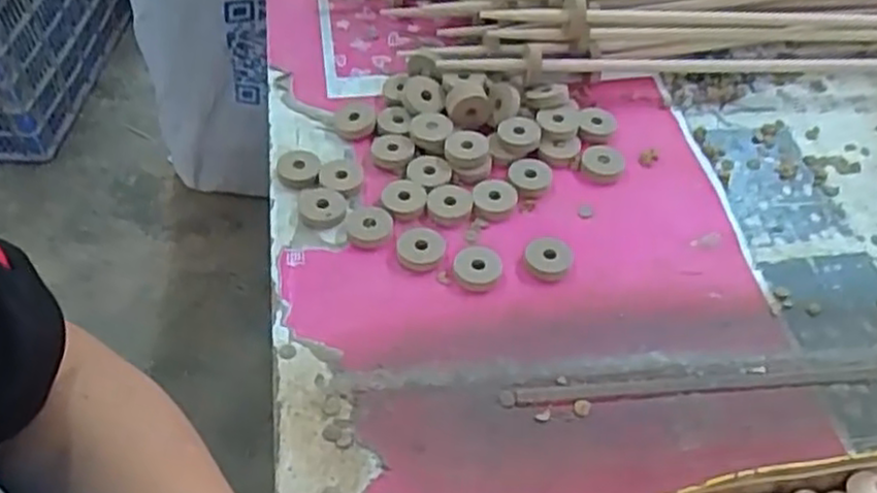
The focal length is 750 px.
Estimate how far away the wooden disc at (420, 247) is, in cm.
55.7
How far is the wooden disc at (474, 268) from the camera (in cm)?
54.3
